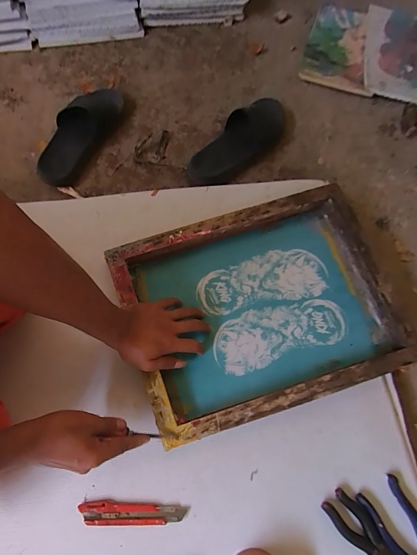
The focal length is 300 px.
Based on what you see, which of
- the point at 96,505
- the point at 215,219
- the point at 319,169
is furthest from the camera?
the point at 319,169

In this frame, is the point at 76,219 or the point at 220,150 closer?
the point at 76,219

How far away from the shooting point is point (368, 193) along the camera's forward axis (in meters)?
0.768

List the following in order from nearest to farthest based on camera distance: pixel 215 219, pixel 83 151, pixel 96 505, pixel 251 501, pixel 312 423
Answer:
1. pixel 96 505
2. pixel 251 501
3. pixel 312 423
4. pixel 215 219
5. pixel 83 151

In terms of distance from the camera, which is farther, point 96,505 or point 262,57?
point 262,57

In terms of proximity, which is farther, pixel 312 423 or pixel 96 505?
pixel 312 423

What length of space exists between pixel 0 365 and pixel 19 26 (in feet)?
2.661

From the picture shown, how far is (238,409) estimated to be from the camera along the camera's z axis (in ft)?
1.470

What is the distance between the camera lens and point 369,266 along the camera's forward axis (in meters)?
0.555

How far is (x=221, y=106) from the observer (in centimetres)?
80.9

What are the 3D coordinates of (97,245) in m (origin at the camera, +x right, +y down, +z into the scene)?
(-0.217, -0.055, 0.570)

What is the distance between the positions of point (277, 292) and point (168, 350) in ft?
0.775

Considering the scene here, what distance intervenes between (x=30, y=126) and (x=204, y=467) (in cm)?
82.7

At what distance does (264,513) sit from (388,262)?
55.6cm

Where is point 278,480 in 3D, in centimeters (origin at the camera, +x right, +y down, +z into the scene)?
(11.1, 32.8, 43.9)

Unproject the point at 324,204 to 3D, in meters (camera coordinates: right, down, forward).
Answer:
(0.209, -0.124, 0.624)

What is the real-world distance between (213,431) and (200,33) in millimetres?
964

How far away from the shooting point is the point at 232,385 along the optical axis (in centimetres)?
49.6

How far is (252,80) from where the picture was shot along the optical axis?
87.0 cm

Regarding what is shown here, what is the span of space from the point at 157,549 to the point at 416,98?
108.0 cm

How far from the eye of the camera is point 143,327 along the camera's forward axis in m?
0.448

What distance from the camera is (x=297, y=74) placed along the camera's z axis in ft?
2.828

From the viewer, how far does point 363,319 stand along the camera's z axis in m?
0.564
